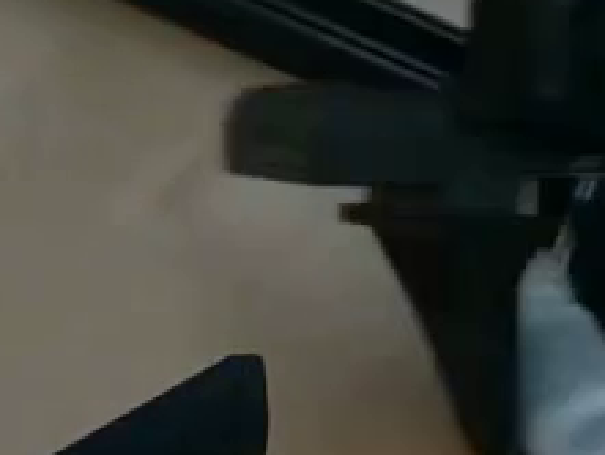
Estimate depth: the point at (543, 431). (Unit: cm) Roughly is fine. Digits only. 23
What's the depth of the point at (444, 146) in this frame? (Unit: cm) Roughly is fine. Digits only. 19
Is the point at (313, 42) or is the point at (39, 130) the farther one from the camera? point at (313, 42)
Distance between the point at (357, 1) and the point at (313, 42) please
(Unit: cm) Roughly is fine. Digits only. 4
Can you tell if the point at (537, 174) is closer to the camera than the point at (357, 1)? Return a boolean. True
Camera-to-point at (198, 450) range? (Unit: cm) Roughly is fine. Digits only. 9
